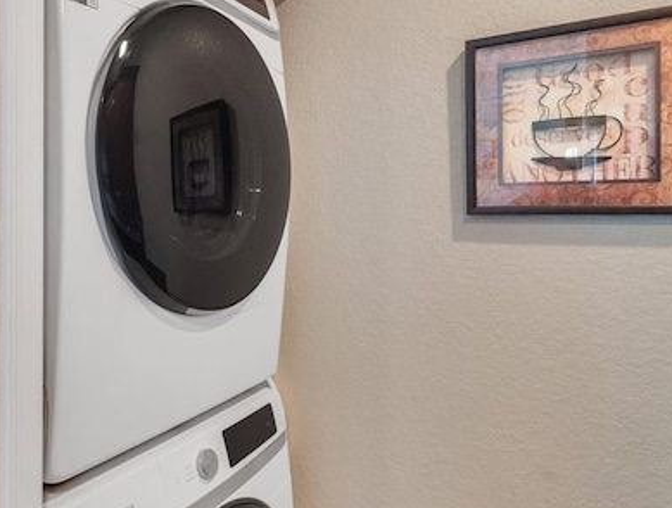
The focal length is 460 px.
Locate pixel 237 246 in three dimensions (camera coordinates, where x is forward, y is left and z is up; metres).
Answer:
(0.86, 0.19, 0.02)

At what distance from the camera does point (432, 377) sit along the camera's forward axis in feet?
4.11

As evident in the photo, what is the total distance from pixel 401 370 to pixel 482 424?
21cm

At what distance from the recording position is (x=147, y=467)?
0.76 metres

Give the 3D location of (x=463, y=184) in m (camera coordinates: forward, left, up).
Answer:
(1.18, -0.30, 0.18)

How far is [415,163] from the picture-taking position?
121 centimetres

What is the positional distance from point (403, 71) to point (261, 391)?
0.87 m

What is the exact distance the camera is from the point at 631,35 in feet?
3.31

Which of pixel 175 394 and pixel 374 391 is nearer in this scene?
pixel 175 394

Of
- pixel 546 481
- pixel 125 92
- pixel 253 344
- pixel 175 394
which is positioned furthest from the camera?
pixel 546 481

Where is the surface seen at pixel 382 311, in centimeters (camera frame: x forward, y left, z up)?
(128, -11, -14)

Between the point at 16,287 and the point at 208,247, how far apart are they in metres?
0.33

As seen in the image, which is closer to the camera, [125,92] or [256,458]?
[125,92]

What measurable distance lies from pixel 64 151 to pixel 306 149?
829 mm

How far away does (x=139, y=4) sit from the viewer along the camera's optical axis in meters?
0.65

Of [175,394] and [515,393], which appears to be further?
[515,393]

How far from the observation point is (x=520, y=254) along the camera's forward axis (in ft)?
3.76

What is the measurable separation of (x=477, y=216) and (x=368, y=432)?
25.2 inches

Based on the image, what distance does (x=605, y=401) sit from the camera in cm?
112

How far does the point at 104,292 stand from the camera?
24.8 inches

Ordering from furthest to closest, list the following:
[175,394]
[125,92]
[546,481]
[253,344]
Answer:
[546,481]
[253,344]
[175,394]
[125,92]

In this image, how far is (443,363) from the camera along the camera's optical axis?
1.24 metres

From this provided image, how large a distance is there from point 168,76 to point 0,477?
573 mm
